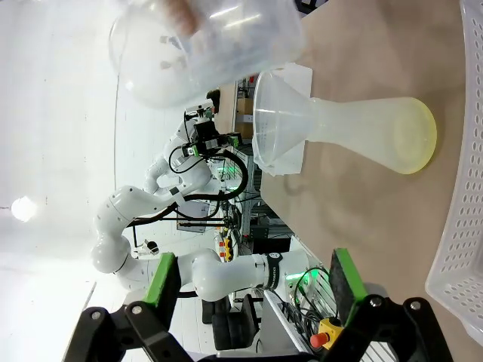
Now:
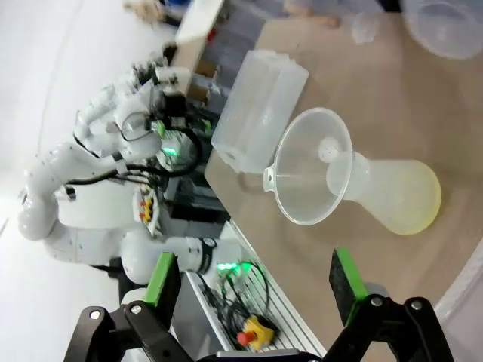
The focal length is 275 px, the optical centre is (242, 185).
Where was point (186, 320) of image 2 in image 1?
[270, 342]
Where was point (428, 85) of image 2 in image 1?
[395, 29]
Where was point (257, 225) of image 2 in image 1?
[305, 222]
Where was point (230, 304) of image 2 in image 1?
[304, 313]
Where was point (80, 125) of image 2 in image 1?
[146, 180]
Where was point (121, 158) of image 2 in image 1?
[177, 192]
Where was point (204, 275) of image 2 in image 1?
[276, 290]
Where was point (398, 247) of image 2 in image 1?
[417, 188]
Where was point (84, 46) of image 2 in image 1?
[137, 114]
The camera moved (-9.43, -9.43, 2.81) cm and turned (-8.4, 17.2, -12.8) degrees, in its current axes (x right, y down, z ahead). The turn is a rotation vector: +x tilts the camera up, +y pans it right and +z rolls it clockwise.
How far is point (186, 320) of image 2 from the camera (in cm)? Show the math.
Match in image 1: (270, 342)
Lens distortion: too large to triangulate
Depth by eye ≈ 107.6 cm
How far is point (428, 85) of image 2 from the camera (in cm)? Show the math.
Match in image 1: (395, 29)
Lens distortion: too large to triangulate
Depth by eye ≈ 33.0 cm
